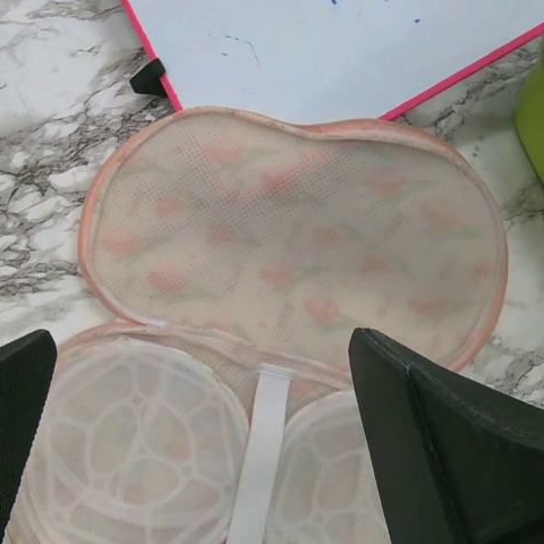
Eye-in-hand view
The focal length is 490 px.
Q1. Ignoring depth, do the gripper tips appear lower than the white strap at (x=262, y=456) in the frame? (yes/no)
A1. No.

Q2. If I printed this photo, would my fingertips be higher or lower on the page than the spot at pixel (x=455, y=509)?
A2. Higher.

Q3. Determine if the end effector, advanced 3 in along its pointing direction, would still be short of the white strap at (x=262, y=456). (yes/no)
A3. No.

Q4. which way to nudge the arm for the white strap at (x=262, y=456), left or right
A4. Right.

